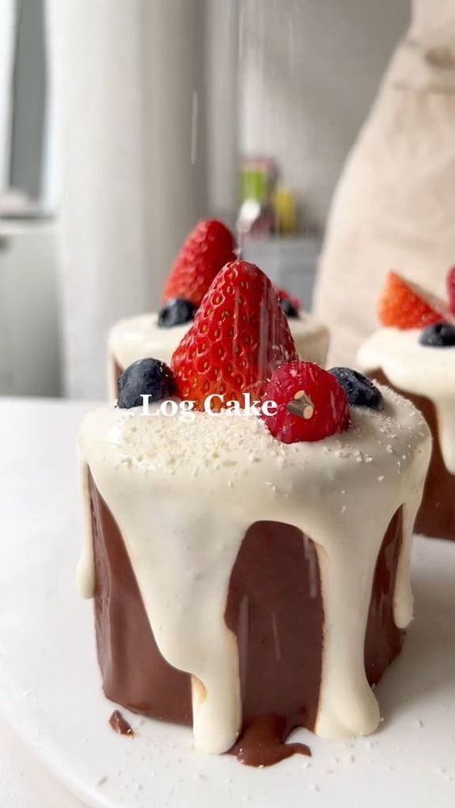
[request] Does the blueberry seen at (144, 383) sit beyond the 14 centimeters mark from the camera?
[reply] Yes.
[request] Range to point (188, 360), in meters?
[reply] 0.324 meters.
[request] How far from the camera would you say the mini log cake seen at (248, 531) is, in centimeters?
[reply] 29.4 centimeters.
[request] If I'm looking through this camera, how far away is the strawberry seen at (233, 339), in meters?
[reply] 0.317 meters.
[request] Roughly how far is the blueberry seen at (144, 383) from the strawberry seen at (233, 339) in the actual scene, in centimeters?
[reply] 2.6 centimeters.
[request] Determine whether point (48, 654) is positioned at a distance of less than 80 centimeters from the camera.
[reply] Yes.
